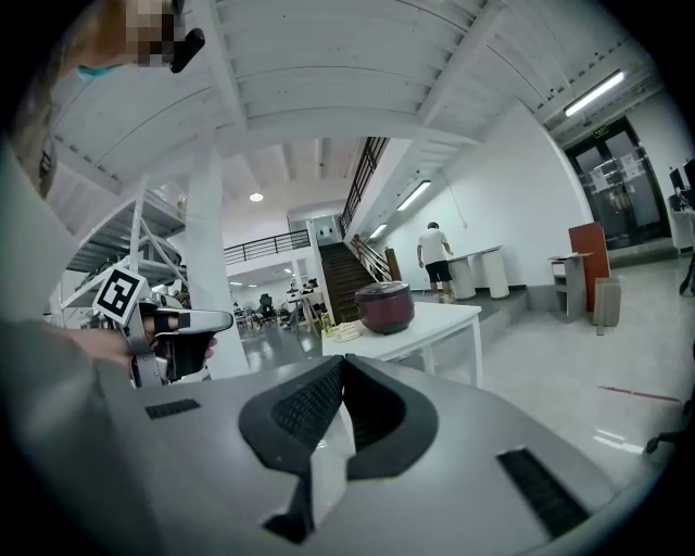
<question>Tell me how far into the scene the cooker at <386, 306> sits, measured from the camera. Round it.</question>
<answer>2ft.</answer>
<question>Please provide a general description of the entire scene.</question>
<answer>The photograph shows a spacious, white-walled interior seen through a wide-angle lens, with dark gripper jaws in the foreground. A dark red appliance rests on a white table, and a person in a white top and dark shorts stands further back. A staircase, metal shelving and a glass-paned door are also visible.</answer>
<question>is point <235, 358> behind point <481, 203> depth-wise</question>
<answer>No.</answer>
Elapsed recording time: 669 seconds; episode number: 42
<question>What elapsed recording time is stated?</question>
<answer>669 seconds</answer>
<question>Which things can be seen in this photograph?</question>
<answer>Gripper jaws, a white table, a dark red rounded appliance, a standing person, a staircase, metal shelving, a suitcase, a black-and-white square marker and a dark-framed door are in view.</answer>
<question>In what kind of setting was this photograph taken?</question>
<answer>A large indoor workspace with white walls</answer>
